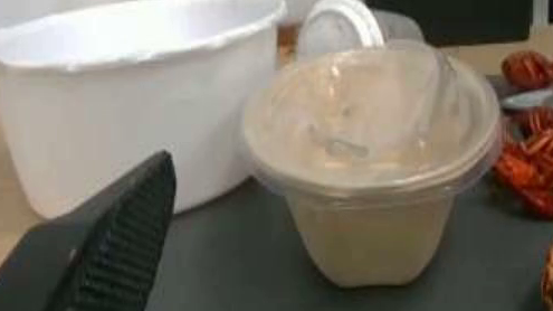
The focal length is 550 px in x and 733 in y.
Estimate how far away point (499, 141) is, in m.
0.273
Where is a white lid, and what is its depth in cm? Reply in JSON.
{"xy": [339, 22], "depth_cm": 46.2}
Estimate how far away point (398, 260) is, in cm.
27.3
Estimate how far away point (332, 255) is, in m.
0.275
